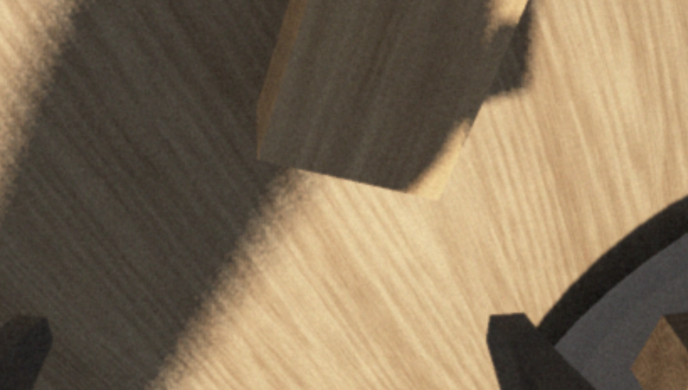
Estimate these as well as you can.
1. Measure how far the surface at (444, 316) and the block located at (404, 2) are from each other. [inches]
My estimate is 5.8 inches.
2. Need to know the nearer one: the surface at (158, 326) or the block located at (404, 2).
The block located at (404, 2), it seems.
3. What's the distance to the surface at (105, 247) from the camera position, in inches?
The surface at (105, 247) sits about 8.0 inches away.
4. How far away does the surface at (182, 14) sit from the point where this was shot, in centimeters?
I'd say 16.3 centimeters.
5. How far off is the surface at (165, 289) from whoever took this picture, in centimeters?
It's 21.7 centimeters away.
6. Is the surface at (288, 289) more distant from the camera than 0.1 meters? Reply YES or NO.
YES
